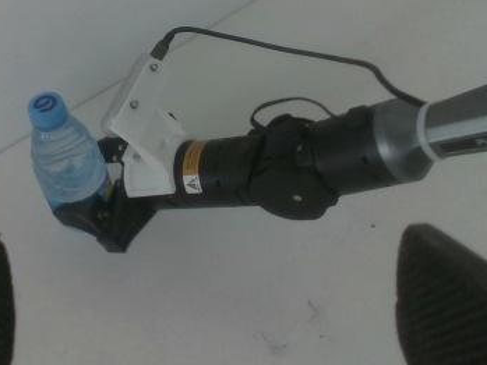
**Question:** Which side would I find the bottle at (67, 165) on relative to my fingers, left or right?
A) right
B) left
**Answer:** B)

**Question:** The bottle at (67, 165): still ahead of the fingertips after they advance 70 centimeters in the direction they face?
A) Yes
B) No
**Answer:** B)

